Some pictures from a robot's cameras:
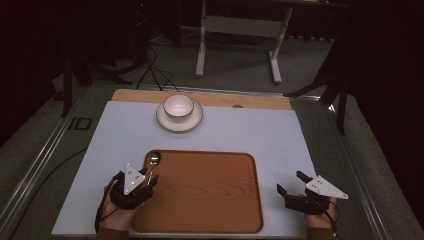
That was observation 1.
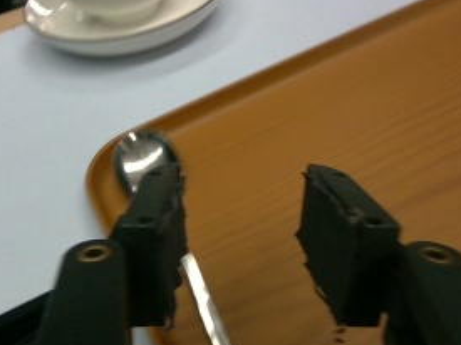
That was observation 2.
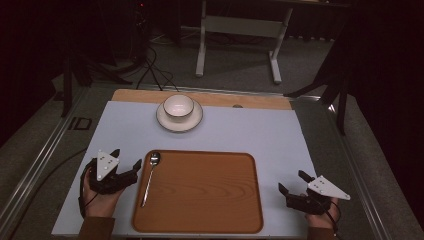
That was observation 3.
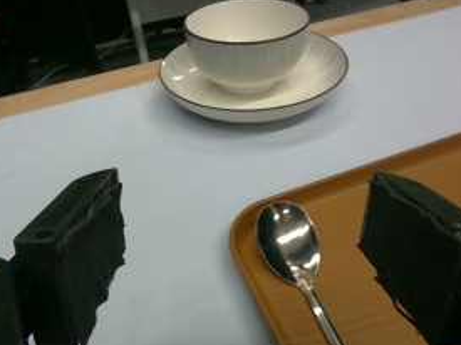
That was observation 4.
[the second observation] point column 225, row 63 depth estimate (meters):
0.29
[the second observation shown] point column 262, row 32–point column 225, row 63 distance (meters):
0.05
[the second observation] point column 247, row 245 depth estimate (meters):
0.18
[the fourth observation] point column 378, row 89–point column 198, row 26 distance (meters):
0.19
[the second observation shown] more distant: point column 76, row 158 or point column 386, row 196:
point column 76, row 158
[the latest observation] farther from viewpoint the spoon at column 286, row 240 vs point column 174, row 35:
point column 174, row 35
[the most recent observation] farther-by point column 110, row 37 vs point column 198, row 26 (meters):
1.61
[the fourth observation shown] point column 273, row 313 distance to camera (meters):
0.20
